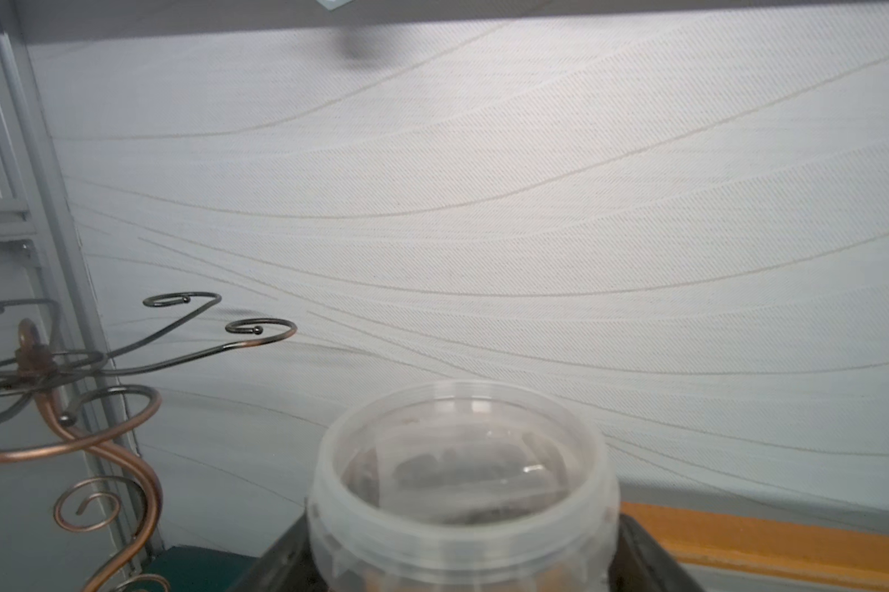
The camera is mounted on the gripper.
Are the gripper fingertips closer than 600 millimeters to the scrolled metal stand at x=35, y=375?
Yep.

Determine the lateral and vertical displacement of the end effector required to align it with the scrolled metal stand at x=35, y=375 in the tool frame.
Left by 229 millimeters, down by 25 millimeters.

